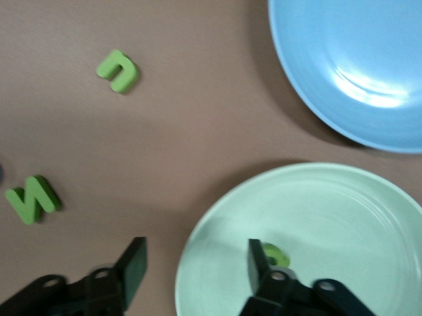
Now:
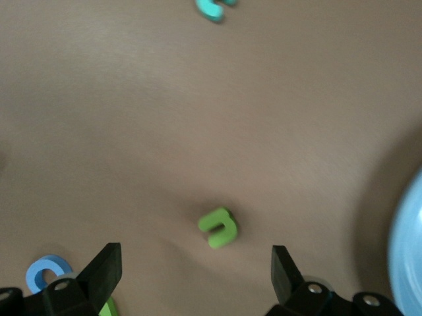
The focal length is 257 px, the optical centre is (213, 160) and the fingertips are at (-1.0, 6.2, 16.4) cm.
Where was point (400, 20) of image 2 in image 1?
out of view
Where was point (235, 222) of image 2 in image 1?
[132, 63]
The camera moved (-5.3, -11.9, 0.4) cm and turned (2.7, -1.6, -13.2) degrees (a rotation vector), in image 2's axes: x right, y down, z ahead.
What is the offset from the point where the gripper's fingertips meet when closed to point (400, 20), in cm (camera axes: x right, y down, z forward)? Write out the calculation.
Same point in image 1: out of view, so can't triangulate
Estimated depth ≈ 17.6 cm
Right of the camera ≈ 13.0 cm
Down from the camera ≈ -9.7 cm
Offset = (right, down, depth) - fingertips = (13.0, -9.7, 17.6) - (-1.0, 6.2, 16.4) = (14.0, -15.9, 1.2) cm
Between the fingers? no
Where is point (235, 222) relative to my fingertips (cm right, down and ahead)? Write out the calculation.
Same point in image 1: (132, 63)
Lens distortion: small
Without the rotation = (132, 63) rotated by (-2.7, 1.6, 13.2) degrees = (163, 63)
Parallax in y = 63 - 222 = -159 px
Pixels from centre = 63 - 160 = -97 px
Depth = (focal length × move down - pixels from centre × move ahead) / parallax = (257 × (-11.9) - (-97) × 0.4) / (-159) = (-3058.3 - (-38.8)) / (-159) = -3019.5 / (-159) = 19.0 cm
Right of the camera = (x - centre x) × depth / focal length = (235 - 213) × 19.0 / 257 = 1.6 cm
Down from the camera = (y - centre y) × depth / focal length = (222 - 160) × 19.0 / 257 = 4.6 cm
Offset = (right, down, depth) - fingertips = (1.6, 4.6, 19.0) - (-1.0, 6.2, 16.4) = (2.6, -1.6, 2.6) cm
Between the fingers? no
